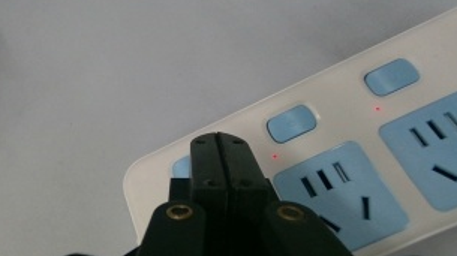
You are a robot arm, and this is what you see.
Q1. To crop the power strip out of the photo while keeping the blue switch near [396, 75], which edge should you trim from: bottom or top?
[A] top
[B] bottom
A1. B

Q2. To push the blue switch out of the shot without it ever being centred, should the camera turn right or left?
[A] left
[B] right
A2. A

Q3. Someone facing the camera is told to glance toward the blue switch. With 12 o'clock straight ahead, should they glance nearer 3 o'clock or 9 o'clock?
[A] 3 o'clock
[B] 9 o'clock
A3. B

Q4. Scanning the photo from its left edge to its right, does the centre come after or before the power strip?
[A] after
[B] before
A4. B

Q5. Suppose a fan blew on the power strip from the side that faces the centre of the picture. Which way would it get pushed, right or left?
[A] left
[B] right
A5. B

